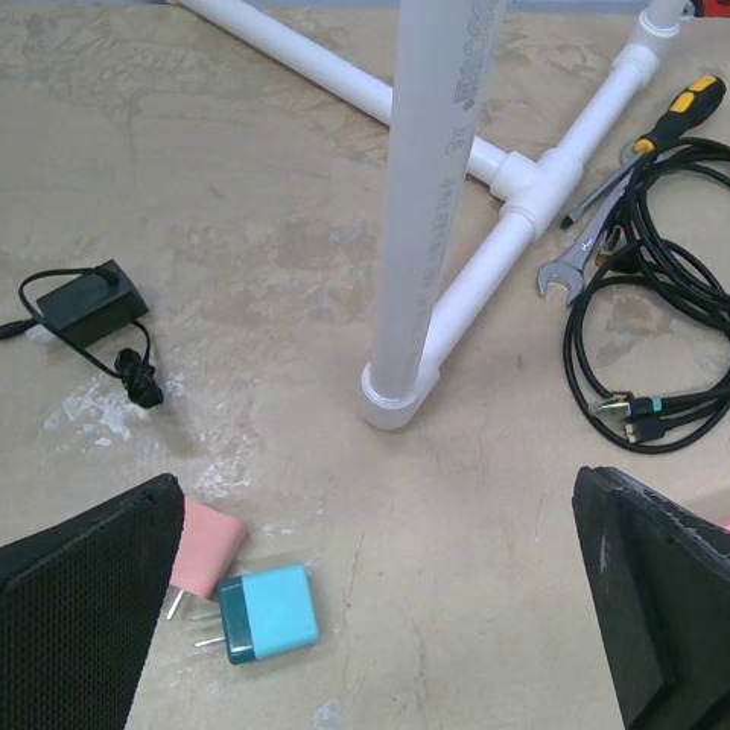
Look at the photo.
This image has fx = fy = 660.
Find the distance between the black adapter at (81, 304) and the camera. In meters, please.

The black adapter at (81, 304) sits about 0.37 meters away.

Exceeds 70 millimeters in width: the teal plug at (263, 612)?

nope

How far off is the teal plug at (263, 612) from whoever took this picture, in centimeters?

The teal plug at (263, 612) sits about 32 centimeters away.

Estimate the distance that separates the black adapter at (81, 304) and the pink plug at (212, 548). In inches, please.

About 6 inches.

